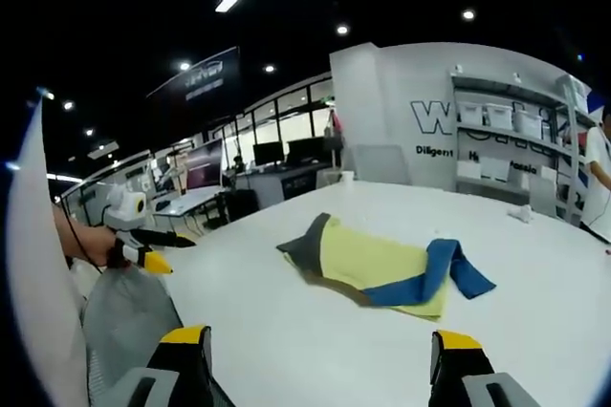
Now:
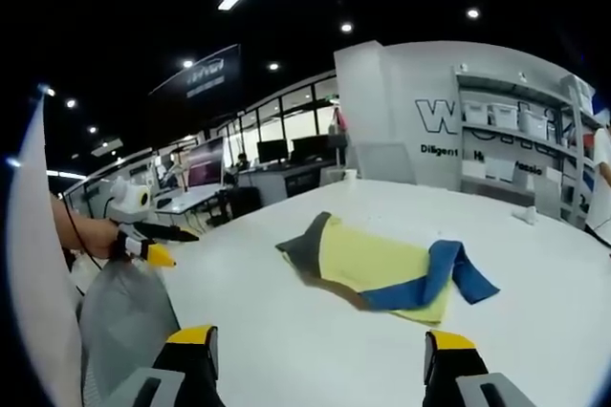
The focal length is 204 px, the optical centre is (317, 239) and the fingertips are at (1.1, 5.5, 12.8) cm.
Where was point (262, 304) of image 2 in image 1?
[265, 303]
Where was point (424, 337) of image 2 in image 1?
[430, 337]
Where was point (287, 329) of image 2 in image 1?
[291, 326]
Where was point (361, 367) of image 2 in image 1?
[366, 362]
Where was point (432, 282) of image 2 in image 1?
[430, 279]
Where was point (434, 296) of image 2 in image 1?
[433, 292]
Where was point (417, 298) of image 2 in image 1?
[417, 294]
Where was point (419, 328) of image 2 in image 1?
[421, 323]
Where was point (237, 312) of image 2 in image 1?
[238, 312]
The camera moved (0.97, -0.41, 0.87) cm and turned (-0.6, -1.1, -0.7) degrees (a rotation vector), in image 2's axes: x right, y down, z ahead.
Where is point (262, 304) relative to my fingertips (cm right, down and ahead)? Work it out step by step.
Same point in image 1: (265, 303)
Lens distortion: small
With the camera's turn undone = (265, 303) rotated by (0.6, 1.1, 0.7) degrees = (269, 300)
Shift in x = 269 - 262 = 7 px, too small to triangulate
Depth ≈ 34.1 cm
Right of the camera ≈ -9.8 cm
Down from the camera ≈ 11.5 cm
Offset = (right, down, depth) - fingertips = (-9.8, 11.5, 34.1) - (1.1, 5.5, 12.8) = (-10.9, 6.0, 21.3) cm
Would the fingertips close on that exact spot? no
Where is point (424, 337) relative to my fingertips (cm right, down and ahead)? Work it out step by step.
Same point in image 1: (430, 337)
Lens distortion: too large to triangulate
Depth ≈ 23.5 cm
Right of the camera ≈ 15.1 cm
Down from the camera ≈ 13.9 cm
Offset = (right, down, depth) - fingertips = (15.1, 13.9, 23.5) - (1.1, 5.5, 12.8) = (14.0, 8.4, 10.7) cm
Would the fingertips close on that exact spot? no
